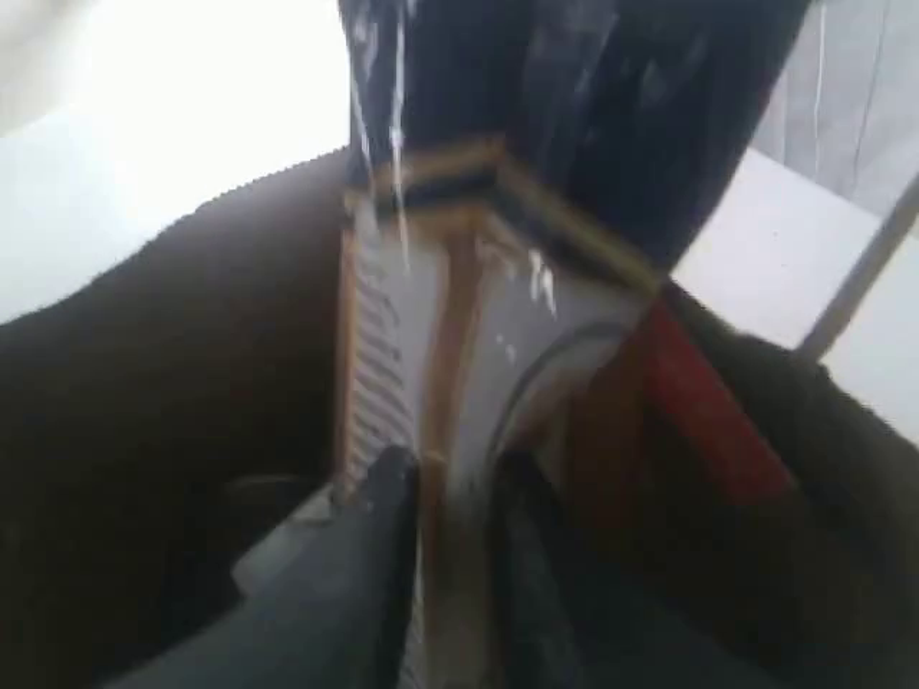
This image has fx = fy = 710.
For alignment with the red strip at x=711, y=409, the direction of travel is right.
The fingertips would draw even with the red strip at x=711, y=409 after a forward move of 1.5 cm.
